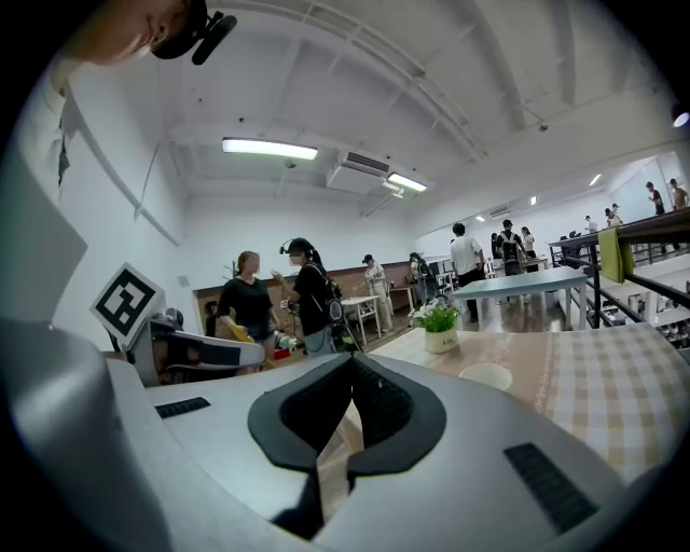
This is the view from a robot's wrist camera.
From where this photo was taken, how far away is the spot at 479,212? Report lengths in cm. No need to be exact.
309 centimetres
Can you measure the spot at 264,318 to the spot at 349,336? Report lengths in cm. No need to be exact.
80 centimetres
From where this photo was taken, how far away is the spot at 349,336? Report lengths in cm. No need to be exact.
128 centimetres
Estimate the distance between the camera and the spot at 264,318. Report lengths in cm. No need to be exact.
139 centimetres
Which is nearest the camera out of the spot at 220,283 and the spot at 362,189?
the spot at 220,283
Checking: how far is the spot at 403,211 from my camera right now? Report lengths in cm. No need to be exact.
476 centimetres
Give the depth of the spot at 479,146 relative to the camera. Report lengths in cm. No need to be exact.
227 centimetres
